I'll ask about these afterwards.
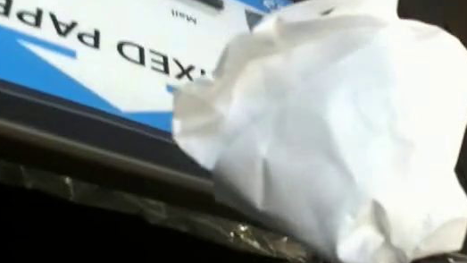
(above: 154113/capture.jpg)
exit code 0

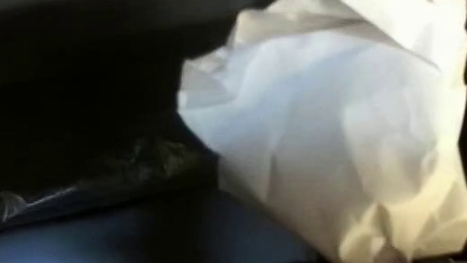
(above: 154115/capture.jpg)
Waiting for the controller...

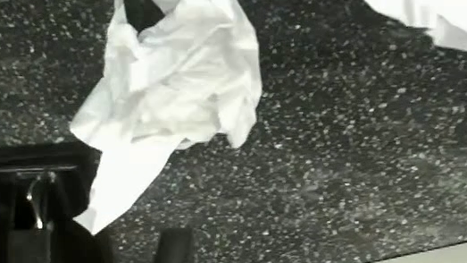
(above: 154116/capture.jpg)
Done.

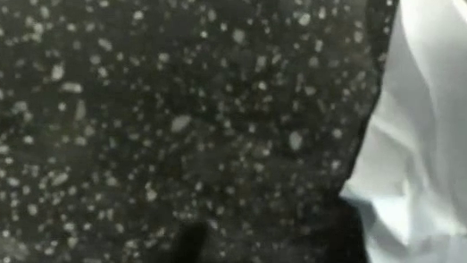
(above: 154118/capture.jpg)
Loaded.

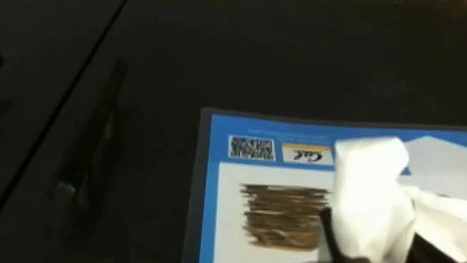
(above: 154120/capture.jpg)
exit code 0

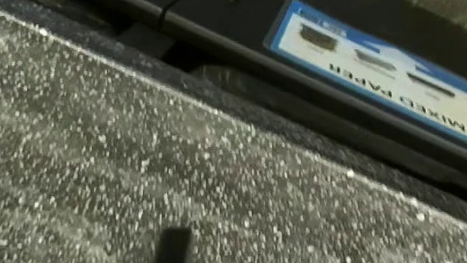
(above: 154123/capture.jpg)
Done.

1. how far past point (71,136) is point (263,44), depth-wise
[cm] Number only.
16.6
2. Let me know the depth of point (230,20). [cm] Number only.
64.2
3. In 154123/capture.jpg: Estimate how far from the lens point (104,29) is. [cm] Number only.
62.2
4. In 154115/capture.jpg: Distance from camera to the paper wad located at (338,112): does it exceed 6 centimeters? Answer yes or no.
Yes.
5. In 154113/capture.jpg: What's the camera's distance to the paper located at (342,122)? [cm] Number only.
13.9
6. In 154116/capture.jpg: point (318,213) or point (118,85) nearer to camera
point (118,85)
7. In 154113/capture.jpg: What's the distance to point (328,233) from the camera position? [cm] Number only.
13.6
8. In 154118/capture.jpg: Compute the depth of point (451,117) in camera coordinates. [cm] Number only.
14.8
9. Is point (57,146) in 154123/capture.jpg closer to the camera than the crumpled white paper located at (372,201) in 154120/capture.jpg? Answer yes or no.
No.
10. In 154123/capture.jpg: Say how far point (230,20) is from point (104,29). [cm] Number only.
12.0
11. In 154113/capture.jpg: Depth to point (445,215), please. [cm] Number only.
14.2
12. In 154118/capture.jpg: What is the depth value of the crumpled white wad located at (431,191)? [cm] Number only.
15.3
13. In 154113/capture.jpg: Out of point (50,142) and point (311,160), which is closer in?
point (311,160)
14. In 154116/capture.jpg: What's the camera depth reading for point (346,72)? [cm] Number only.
32.3
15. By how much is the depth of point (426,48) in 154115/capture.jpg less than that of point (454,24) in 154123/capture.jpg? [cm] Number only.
102.8
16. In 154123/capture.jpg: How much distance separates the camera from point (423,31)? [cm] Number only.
97.8
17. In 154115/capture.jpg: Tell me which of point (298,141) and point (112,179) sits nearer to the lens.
point (298,141)
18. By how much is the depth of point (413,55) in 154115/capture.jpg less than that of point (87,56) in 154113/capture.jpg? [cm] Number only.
17.4
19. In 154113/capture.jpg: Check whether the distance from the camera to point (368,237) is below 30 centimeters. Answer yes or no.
Yes.
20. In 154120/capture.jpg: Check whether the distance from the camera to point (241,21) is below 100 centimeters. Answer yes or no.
Yes.
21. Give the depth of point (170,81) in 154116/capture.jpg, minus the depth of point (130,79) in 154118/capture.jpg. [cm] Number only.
13.1
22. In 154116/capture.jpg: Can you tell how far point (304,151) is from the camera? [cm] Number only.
35.5
